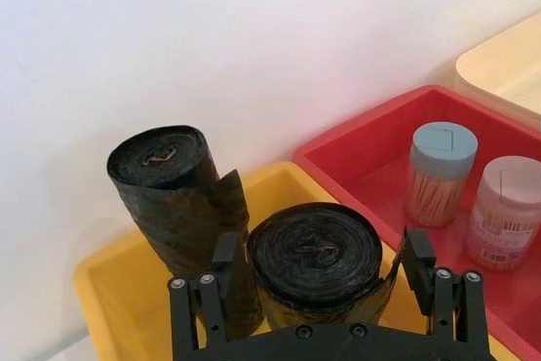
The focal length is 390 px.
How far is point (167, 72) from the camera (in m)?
0.23
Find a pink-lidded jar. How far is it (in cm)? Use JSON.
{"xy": [519, 191], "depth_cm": 26.1}
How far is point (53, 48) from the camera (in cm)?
19.1
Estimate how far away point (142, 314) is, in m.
0.29
